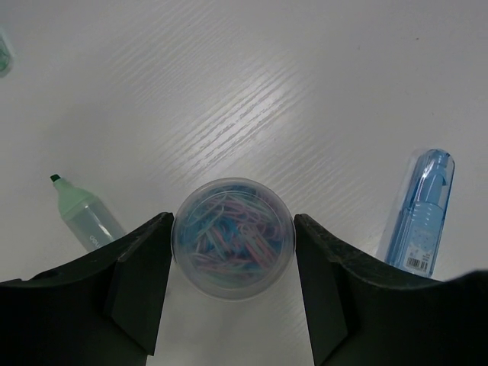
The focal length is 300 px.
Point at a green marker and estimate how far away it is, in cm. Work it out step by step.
Location: (84, 221)
Endpoints: (65, 223), (98, 197)
Apparent size = sqrt((98 - 65)^2 + (223 - 197)^2) = 42 px
Actual size ≈ 2.5 cm
Distance from the camera = focal length * actual size / apparent size = 300 * 2.5 / 42 = 17.9 cm
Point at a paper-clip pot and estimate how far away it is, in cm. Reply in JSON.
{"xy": [233, 238], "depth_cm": 13.4}
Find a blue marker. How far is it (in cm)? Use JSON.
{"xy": [423, 209], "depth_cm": 18.1}
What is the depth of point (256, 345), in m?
0.185
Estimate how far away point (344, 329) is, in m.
0.075
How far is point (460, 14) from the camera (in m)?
0.196
